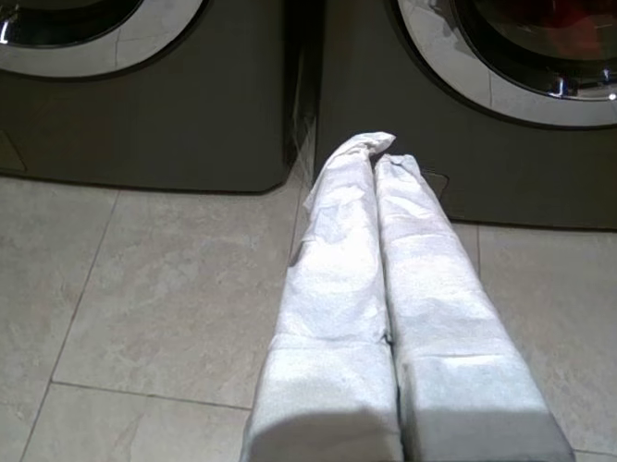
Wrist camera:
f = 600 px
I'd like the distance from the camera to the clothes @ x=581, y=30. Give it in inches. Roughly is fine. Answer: About 30 in.
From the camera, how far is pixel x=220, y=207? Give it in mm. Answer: About 1162 mm.
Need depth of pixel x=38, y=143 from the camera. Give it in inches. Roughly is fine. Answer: About 42 in.
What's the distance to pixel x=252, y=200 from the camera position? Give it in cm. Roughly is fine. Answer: About 117 cm.
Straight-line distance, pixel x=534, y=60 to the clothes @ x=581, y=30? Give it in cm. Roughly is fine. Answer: About 7 cm.
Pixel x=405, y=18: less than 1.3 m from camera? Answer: Yes.
